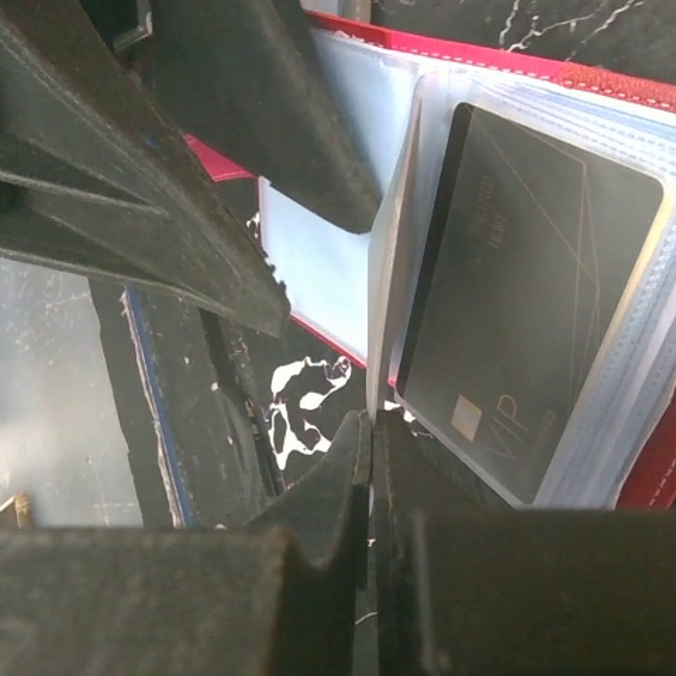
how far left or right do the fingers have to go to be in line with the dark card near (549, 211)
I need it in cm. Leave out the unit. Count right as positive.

3.8

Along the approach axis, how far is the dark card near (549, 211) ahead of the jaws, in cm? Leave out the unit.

2.3

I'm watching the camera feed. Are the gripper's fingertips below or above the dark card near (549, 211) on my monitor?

below

